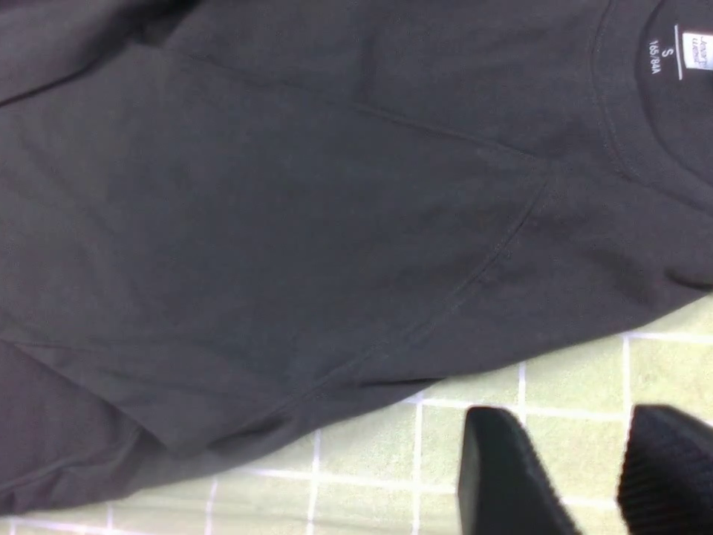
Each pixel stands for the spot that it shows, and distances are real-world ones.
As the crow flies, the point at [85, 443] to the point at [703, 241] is 32.1 centimetres.
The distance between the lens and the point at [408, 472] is 32.2 centimetres.
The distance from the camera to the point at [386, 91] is 36.7 centimetres.
